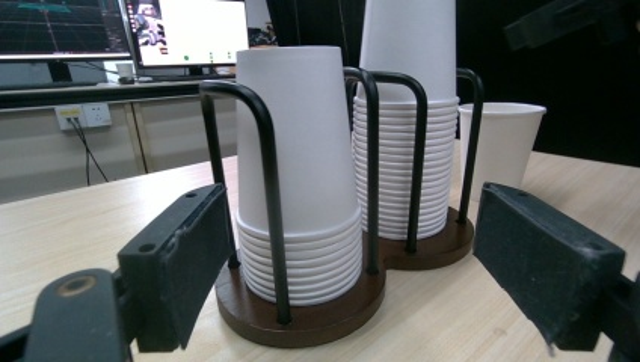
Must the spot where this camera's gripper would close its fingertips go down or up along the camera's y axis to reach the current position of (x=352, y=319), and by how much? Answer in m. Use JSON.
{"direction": "down", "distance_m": 0.065}

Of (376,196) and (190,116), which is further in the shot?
(190,116)

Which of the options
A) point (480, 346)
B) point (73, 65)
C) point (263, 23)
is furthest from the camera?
point (263, 23)

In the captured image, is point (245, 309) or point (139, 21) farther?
point (139, 21)

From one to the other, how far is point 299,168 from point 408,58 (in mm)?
106

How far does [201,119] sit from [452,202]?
149.0cm

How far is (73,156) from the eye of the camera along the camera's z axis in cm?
129.8

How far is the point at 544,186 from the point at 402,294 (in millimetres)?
262

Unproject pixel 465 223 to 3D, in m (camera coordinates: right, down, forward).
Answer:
(0.116, 0.034, 0.262)

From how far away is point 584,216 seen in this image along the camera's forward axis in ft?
0.963

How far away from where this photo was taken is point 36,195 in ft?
4.114

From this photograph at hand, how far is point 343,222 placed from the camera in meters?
0.175

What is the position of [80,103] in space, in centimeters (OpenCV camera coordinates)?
(-90.6, -29.6, 122.7)

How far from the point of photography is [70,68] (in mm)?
1577

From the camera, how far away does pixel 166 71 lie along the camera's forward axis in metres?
1.781

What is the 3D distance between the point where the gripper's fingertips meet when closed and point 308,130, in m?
0.055

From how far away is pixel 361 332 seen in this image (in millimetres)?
176

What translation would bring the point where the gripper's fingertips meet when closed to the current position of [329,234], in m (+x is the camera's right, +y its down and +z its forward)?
(-0.005, 0.020, 0.057)

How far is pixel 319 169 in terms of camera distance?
6.37 inches

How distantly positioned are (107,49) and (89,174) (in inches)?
25.90

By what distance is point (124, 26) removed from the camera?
1.589 metres

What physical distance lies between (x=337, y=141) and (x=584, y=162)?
0.440 metres

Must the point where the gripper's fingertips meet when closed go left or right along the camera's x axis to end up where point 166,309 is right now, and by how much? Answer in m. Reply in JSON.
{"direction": "left", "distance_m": 0.041}

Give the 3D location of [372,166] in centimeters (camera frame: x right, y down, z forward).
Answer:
(2.9, -0.8, 18.3)

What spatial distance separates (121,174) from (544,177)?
1546mm

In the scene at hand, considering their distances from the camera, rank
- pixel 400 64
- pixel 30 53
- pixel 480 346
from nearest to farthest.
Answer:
1. pixel 480 346
2. pixel 400 64
3. pixel 30 53

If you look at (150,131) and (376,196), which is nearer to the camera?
(376,196)
